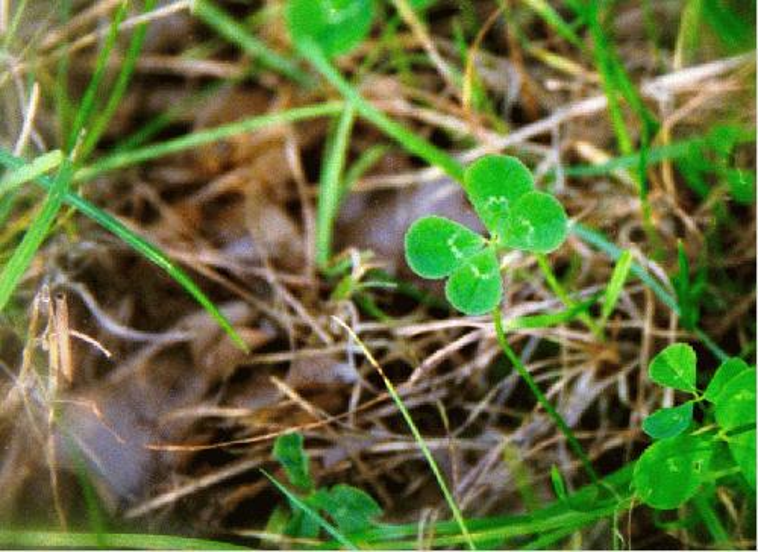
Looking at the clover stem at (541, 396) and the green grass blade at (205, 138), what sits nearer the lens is the clover stem.
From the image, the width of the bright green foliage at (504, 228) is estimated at 1.8 cm.
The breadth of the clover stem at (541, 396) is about 0.1 cm.
